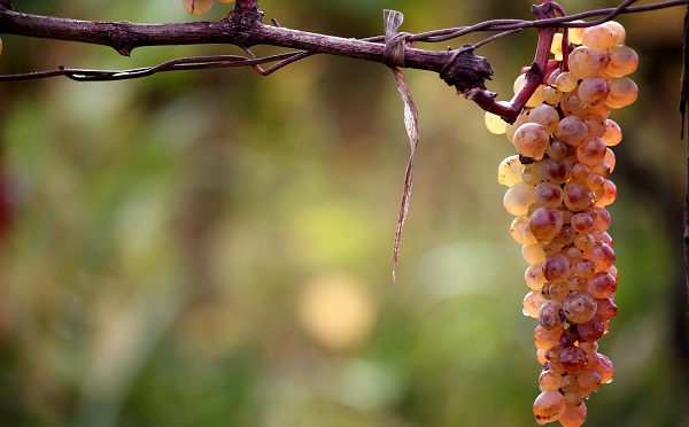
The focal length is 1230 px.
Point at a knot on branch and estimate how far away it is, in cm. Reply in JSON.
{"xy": [394, 39], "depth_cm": 58.1}
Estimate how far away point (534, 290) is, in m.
0.623
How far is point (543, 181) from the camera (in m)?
0.599
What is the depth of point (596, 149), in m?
0.588
